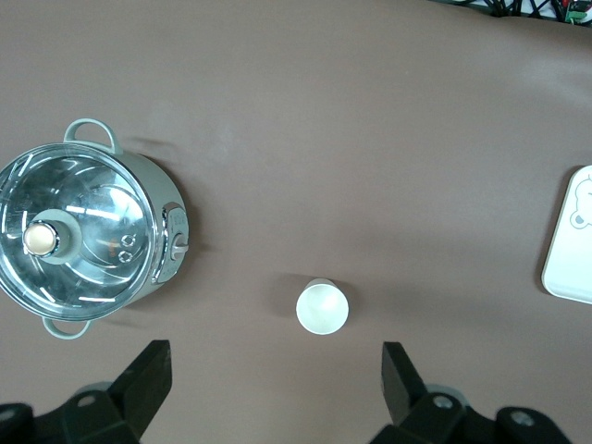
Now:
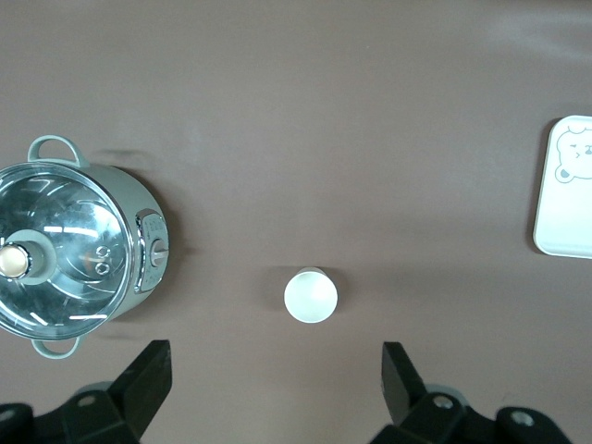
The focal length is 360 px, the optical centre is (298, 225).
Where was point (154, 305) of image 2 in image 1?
[162, 297]
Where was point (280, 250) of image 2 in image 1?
[295, 258]
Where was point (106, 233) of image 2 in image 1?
[126, 219]
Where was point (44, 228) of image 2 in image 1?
[67, 208]
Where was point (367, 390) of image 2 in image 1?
[362, 406]
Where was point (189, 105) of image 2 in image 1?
[224, 105]
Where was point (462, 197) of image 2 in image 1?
[479, 229]
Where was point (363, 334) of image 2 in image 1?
[366, 350]
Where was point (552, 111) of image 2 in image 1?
[575, 158]
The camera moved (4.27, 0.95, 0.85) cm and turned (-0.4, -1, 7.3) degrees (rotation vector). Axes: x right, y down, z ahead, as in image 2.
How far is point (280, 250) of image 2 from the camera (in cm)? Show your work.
In image 1: (295, 258)
Lens distortion: small
Corrected for the turn = (295, 258) rotated by (0.4, 1, -7.3) degrees = (305, 255)
Shift in x = 305 - 280 = 25 px
Pixels from centre = 305 - 298 = 7 px
Depth = (focal length * move right - pixels from centre * move ahead) / shift = (360 * 4.27 - 7 * 0.85) / 25 = (1537.2 - 5.95) / 25 = 1531.25 / 25 = 61.2 cm
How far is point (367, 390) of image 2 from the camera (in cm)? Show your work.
In image 1: (362, 406)
Lens distortion: small
Corrected for the turn = (362, 406) rotated by (0.4, 1, -7.3) degrees = (391, 394)
Shift in x = 391 - 367 = 24 px
Pixels from centre = 391 - 298 = 93 px
Depth = (focal length * move right - pixels from centre * move ahead) / shift = (360 * 4.27 - 93 * 0.85) / 24 = (1537.2 - 79.05) / 24 = 1458.15 / 24 = 60.8 cm
